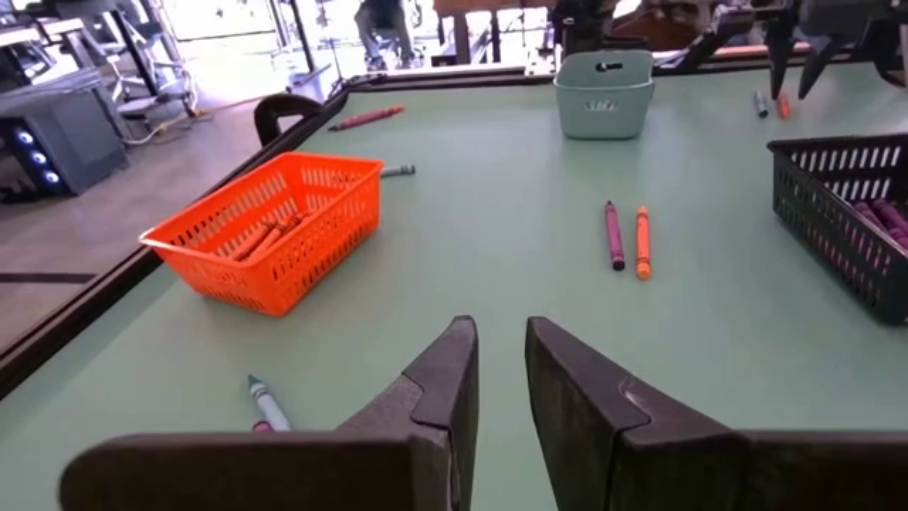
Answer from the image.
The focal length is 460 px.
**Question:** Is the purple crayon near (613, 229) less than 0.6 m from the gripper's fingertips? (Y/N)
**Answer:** Y

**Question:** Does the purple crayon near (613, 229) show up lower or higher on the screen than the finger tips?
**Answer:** higher

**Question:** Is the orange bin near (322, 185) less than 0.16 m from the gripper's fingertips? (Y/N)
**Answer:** N

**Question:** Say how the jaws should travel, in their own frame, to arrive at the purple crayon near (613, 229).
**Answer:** right: 0.115 m, down: 0.049 m, forward: 0.264 m

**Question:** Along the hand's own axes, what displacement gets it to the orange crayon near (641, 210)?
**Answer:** right: 0.144 m, down: 0.038 m, forward: 0.283 m

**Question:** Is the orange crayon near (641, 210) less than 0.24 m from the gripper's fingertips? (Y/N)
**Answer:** N

